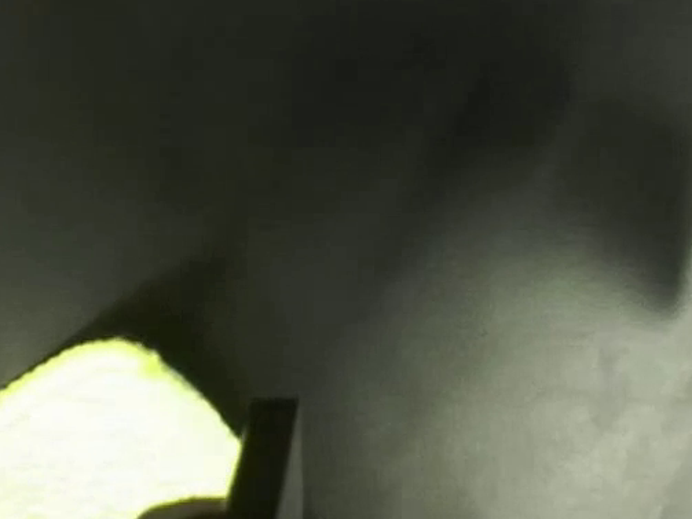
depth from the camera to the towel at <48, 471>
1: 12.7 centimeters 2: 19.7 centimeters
2
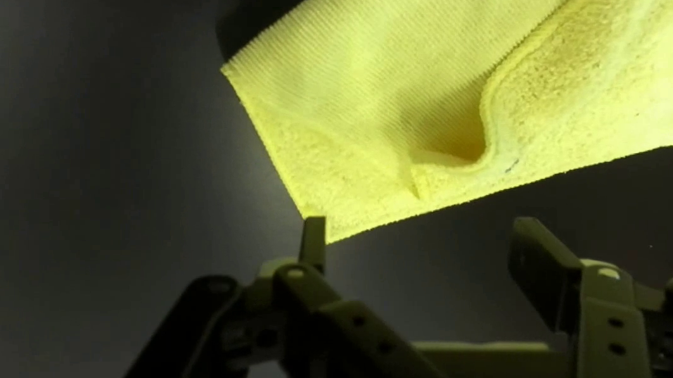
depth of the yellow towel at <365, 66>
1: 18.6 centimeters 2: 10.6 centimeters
1
